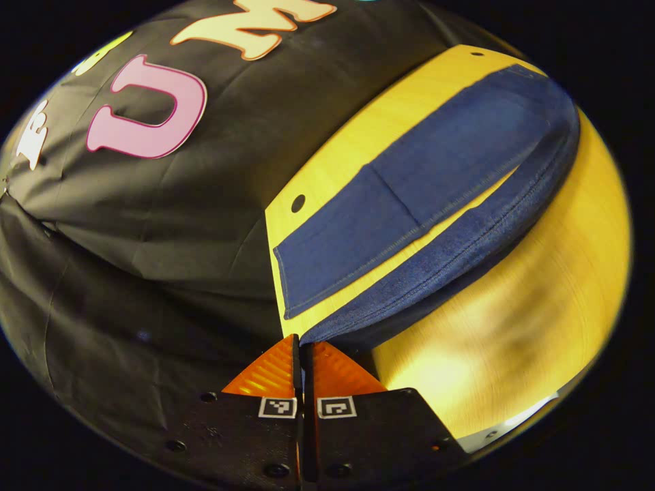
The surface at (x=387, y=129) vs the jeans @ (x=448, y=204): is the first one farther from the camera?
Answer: yes
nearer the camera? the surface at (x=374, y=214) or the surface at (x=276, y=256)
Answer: It looks like the surface at (x=374, y=214) is nearer.
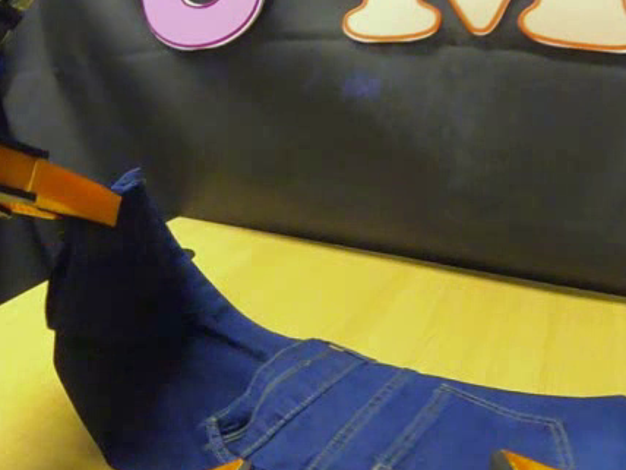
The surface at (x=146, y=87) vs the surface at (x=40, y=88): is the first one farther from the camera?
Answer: no
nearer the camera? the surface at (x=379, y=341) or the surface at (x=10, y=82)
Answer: It looks like the surface at (x=379, y=341) is nearer.
